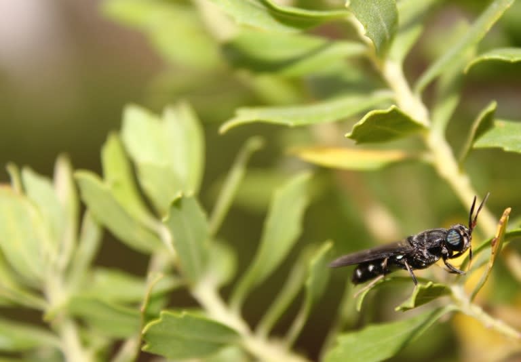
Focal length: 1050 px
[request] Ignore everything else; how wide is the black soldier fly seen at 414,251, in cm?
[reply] 0.5 cm
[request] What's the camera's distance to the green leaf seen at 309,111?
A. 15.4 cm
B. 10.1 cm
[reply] B. 10.1 cm
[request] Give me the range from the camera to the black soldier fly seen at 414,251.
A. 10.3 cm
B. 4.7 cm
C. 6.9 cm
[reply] A. 10.3 cm
